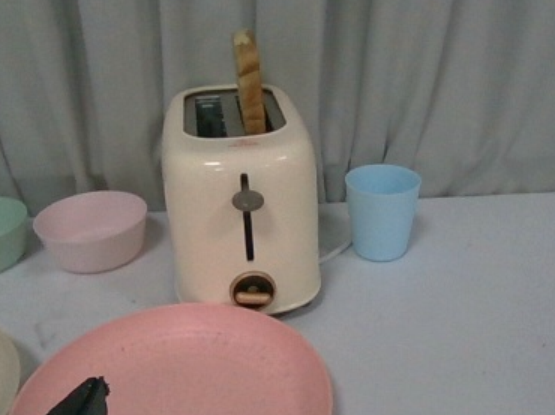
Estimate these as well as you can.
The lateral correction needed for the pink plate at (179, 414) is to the left.
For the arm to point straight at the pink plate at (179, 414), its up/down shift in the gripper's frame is 10.5 inches down.
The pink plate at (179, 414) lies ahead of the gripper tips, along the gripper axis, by 9.9 inches.
